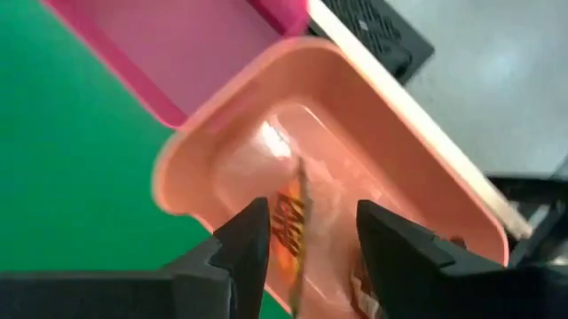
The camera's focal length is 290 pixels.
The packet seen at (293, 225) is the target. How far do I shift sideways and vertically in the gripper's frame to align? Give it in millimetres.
Shift 7 mm to the left and 46 mm down.
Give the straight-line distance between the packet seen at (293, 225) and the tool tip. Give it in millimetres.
My estimate: 76 mm.
